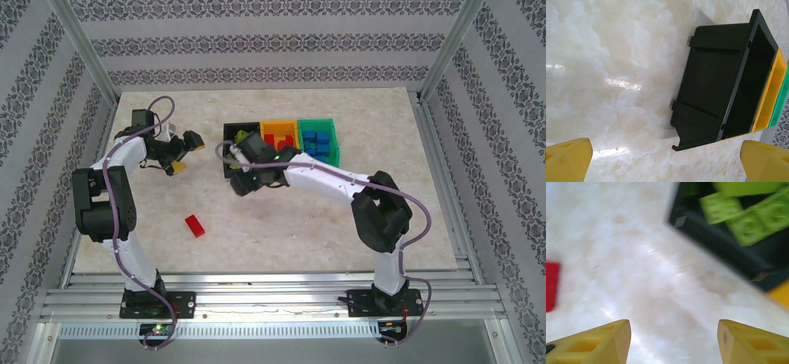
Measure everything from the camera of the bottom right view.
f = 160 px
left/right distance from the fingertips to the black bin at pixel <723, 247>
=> right: 4.6 cm
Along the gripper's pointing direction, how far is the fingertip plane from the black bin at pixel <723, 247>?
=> approx. 7.4 cm
